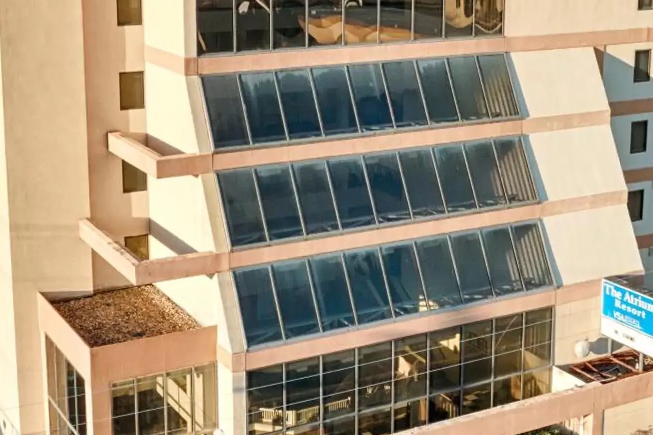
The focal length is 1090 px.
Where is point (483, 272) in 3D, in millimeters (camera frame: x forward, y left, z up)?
(33402, -4790, -1661)

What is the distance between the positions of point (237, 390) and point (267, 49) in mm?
9692

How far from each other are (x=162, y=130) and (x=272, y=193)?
416cm

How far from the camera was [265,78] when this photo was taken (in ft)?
104

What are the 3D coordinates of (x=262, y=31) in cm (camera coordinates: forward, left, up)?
(3168, 185, 542)

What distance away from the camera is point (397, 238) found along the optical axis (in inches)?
1269

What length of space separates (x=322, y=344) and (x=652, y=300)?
1011 centimetres

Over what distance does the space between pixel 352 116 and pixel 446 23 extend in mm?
4664

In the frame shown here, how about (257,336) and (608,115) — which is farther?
(608,115)

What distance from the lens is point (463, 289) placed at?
108 feet

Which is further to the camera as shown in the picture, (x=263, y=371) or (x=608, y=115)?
(x=608, y=115)

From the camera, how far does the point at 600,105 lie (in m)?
36.2

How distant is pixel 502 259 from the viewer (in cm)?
3386

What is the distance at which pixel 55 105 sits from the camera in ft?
108

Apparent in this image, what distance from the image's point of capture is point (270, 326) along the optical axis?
30.5m

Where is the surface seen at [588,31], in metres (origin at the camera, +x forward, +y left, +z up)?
(36.89, -9.01, 6.38)

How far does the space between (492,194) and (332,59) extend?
6.56 meters

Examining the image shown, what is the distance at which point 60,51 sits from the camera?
1285 inches

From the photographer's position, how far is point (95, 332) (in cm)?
3186

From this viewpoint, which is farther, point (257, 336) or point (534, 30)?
point (534, 30)

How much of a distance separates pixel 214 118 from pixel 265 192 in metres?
2.54
